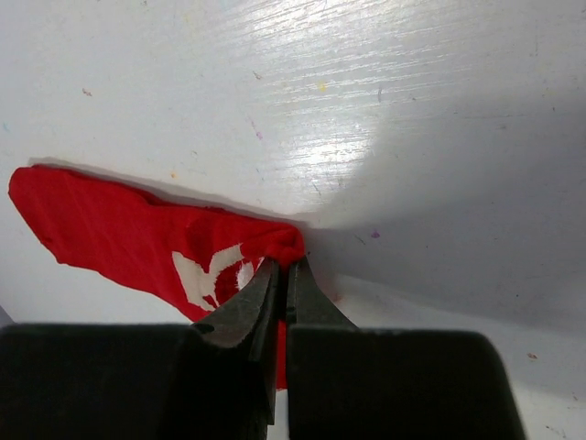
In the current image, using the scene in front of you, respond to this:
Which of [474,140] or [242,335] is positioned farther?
[474,140]

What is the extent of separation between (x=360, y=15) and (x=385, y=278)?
0.291ft

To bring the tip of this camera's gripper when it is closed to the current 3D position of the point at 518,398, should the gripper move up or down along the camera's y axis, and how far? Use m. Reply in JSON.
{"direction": "down", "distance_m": 0.050}

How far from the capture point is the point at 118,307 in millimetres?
292

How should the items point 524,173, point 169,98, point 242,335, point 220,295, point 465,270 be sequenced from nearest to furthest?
point 242,335 < point 524,173 < point 465,270 < point 169,98 < point 220,295

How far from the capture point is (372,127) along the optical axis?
0.108 meters

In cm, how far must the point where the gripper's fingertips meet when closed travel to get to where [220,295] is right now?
4.5

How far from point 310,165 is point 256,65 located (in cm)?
3.7

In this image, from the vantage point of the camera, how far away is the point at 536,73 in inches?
3.23

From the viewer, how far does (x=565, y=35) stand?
0.076 meters

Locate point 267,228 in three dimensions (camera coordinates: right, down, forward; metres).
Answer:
(-0.013, 0.004, 0.146)

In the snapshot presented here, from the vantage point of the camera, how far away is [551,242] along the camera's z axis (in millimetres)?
100

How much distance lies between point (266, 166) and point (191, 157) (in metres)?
0.039

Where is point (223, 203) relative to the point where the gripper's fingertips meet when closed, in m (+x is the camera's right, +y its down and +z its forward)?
(-0.028, -0.025, 0.010)

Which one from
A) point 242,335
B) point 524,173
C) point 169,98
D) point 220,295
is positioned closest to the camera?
point 242,335

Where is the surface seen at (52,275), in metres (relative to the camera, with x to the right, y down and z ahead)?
(-0.232, 0.054, 0.333)

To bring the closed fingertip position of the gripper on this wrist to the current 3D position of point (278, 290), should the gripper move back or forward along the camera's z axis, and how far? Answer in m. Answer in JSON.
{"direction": "back", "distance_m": 0.048}

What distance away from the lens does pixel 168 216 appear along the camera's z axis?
16.5 centimetres

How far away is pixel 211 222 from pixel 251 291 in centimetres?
6.4

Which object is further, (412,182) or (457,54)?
(412,182)

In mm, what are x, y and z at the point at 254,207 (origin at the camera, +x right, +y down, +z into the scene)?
(-19, -4, 151)

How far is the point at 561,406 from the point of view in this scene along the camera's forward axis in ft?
0.417

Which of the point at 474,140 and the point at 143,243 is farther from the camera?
the point at 143,243

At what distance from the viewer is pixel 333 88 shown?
107 mm

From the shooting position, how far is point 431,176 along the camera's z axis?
107mm

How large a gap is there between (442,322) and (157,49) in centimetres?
14.7
